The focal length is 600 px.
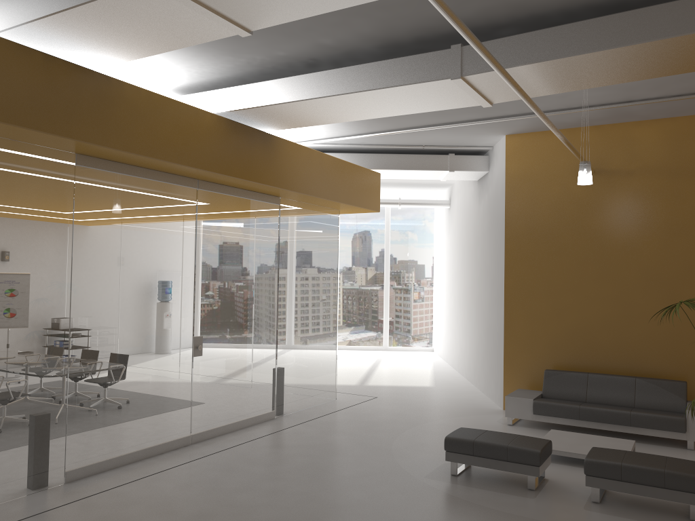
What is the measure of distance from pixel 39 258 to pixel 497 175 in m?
7.42

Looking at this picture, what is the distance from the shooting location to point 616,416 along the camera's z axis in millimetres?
7932

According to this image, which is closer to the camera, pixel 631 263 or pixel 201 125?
pixel 201 125

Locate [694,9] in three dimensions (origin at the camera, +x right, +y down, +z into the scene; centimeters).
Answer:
(275, -199, 477)

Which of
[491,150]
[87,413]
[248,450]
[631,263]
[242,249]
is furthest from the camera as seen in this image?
[491,150]

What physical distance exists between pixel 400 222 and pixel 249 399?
34.4 feet

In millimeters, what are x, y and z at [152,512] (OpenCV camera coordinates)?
(-1702, 2199, 5250)

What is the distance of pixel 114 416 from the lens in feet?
21.2

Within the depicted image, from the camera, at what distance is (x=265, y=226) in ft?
28.6

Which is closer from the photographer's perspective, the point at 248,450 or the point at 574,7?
the point at 574,7

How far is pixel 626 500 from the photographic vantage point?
5.74 meters

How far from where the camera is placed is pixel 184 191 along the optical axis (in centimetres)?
734

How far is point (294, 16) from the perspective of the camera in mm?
4701

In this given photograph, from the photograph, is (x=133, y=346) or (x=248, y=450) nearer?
(x=133, y=346)

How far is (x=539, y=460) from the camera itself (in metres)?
5.91

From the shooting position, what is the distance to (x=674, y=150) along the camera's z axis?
8676mm

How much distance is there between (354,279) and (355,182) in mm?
8154

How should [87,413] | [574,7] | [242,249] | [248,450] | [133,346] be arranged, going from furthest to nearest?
[242,249], [248,450], [133,346], [87,413], [574,7]

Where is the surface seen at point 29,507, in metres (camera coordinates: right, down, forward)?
(-2.81, 2.18, 5.32)

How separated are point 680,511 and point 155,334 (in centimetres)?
564

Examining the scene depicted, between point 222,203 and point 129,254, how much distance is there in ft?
5.42

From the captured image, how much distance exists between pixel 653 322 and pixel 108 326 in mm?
7355

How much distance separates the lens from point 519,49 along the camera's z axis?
5.46m
